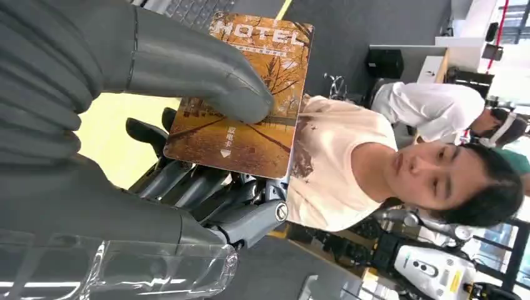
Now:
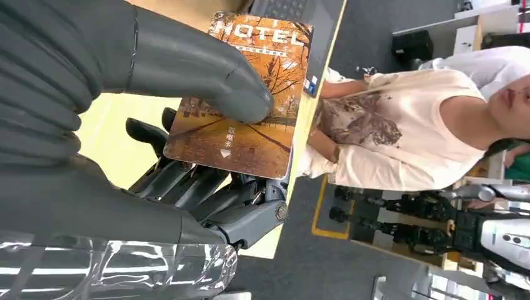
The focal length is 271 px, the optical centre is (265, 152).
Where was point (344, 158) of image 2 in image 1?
hidden
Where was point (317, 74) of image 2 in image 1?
hidden
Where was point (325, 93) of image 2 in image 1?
hidden
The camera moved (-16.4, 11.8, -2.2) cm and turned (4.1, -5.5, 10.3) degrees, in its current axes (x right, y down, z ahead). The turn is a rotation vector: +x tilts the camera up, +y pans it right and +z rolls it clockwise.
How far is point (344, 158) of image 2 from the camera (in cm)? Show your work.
Same point in image 1: hidden, so can't triangulate
Depth by eye ≈ 86.6 cm
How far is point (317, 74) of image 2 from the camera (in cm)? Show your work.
Same point in image 1: hidden, so can't triangulate
Depth by eye ≈ 61.1 cm
